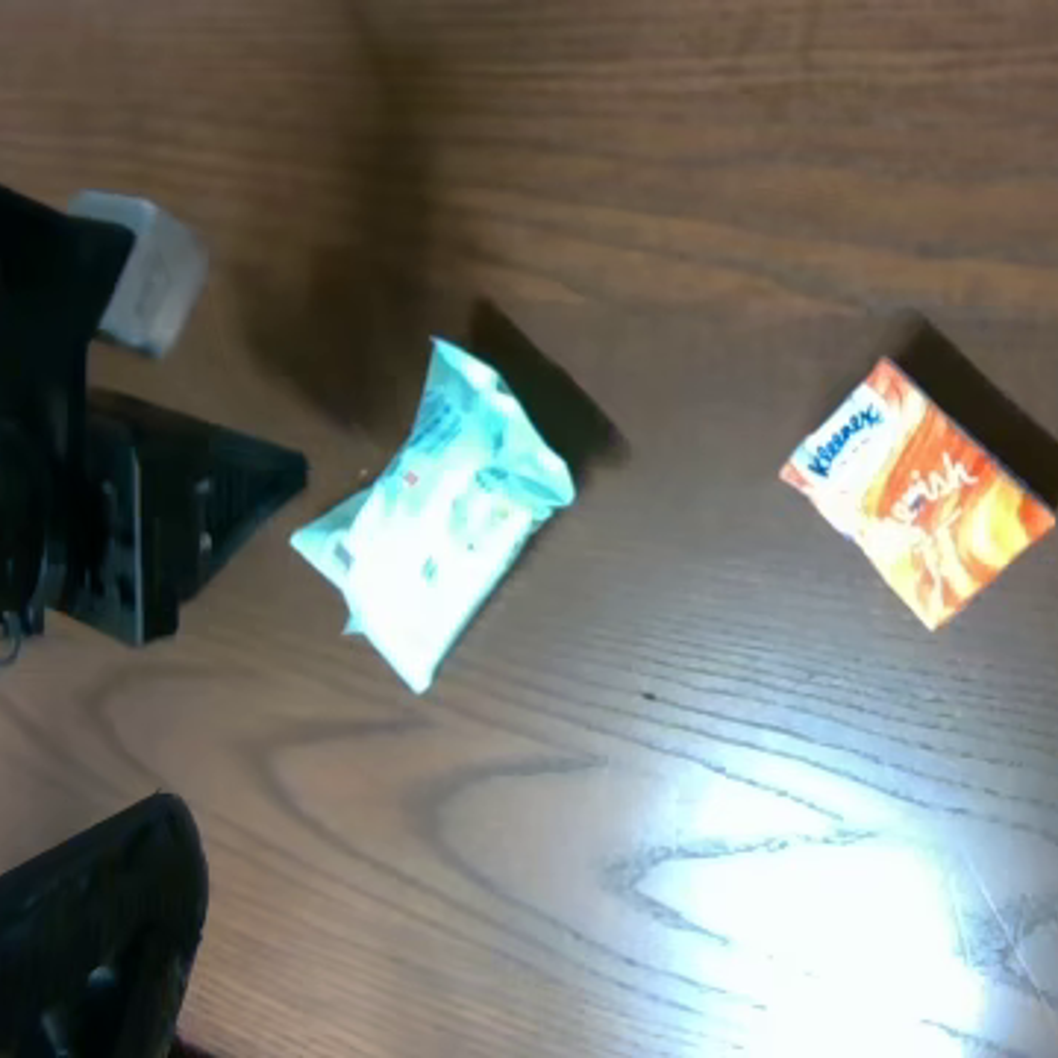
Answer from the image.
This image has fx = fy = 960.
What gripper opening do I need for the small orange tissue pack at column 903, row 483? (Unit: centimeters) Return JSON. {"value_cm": 4.7}
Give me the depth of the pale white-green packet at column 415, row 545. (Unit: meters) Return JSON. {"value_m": 0.368}
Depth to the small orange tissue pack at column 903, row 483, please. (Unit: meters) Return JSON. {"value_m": 0.295}
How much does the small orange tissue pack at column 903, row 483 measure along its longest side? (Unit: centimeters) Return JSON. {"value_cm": 6.9}
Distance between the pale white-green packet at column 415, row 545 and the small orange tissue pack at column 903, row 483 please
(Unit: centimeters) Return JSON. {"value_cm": 18.6}
